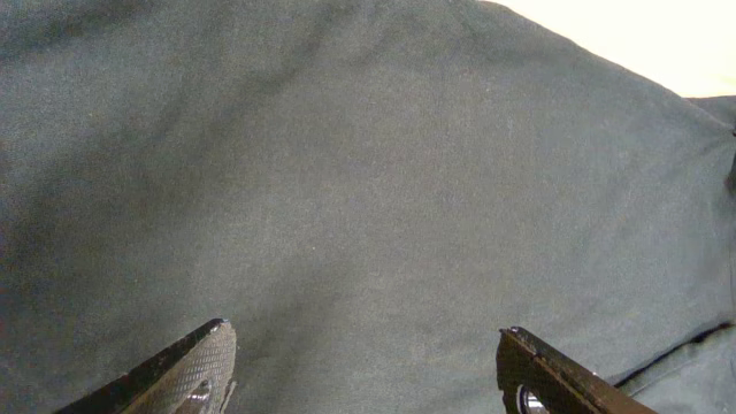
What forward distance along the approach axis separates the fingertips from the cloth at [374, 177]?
12 cm

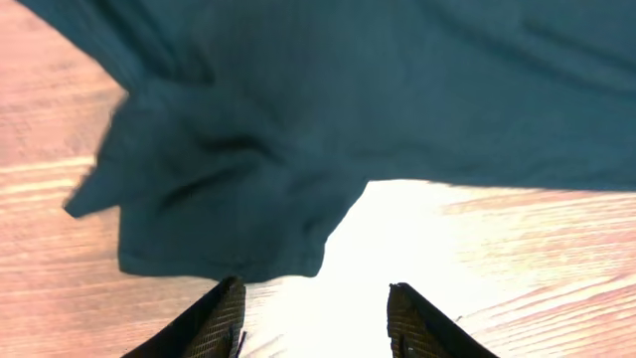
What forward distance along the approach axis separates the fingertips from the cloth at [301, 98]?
15 cm

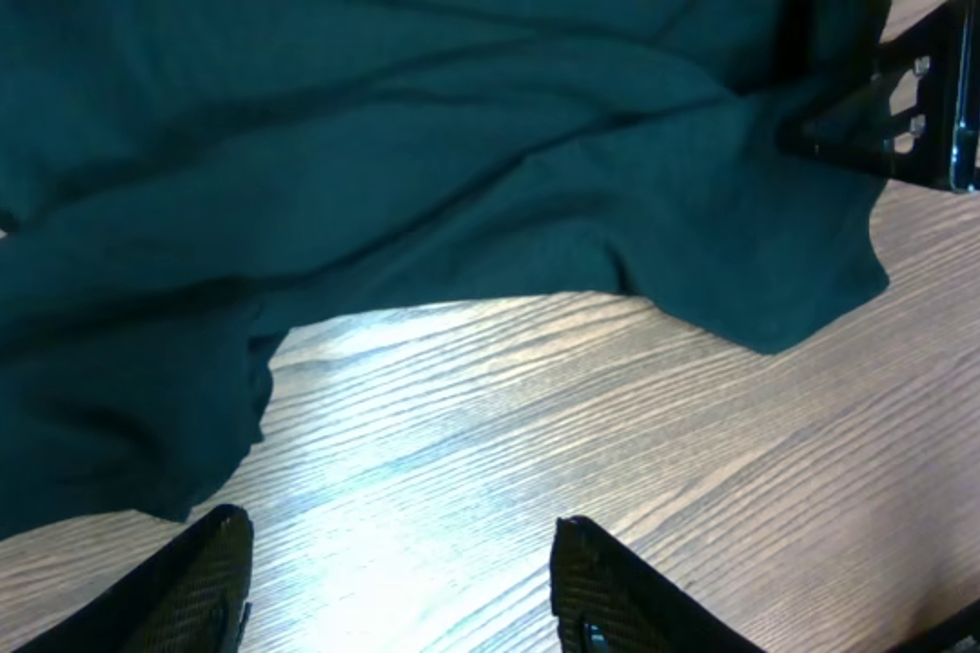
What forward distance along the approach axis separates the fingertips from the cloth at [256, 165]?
20 cm

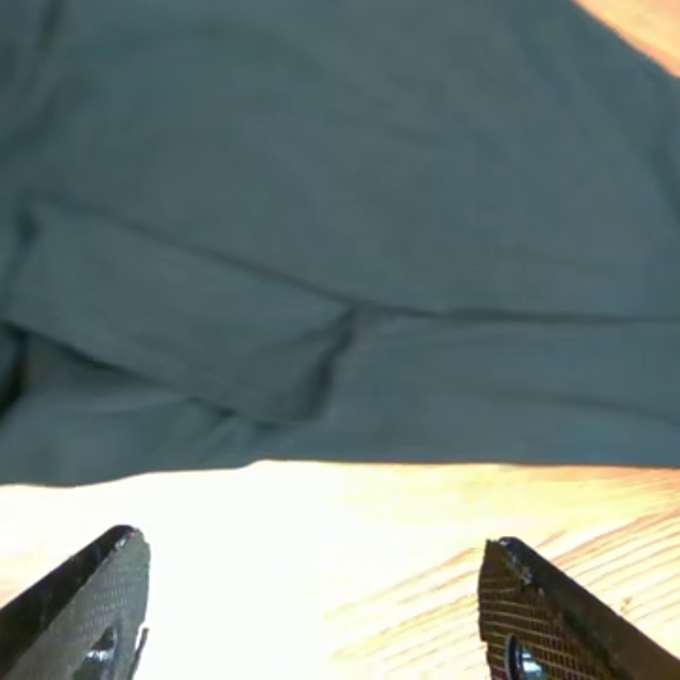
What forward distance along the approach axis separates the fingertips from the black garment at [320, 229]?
26 cm

